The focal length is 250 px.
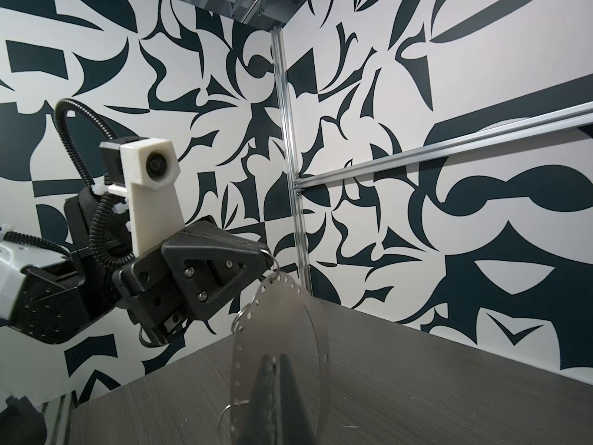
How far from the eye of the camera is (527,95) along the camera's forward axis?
46.5 cm

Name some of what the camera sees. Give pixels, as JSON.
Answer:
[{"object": "key ring", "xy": [278, 267]}]

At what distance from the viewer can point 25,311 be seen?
229 mm

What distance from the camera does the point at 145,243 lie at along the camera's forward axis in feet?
0.61

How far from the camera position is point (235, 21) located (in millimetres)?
780

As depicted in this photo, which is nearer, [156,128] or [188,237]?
[188,237]

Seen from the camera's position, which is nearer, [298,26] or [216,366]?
[216,366]

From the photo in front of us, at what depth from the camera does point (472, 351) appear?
0.55 metres

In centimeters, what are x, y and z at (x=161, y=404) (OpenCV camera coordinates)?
(-27.4, 34.2, 48.0)

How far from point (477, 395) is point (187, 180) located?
764 mm

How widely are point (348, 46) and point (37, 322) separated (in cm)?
82.7

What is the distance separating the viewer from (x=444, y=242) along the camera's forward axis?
59.7 centimetres

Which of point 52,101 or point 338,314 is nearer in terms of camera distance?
point 52,101

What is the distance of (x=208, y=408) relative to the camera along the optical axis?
46.0cm

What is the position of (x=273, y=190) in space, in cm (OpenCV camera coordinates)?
(-8.6, -10.5, 88.4)

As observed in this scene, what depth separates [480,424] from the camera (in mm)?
382

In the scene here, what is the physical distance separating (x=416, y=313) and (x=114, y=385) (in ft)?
2.54

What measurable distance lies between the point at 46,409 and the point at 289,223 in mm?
760
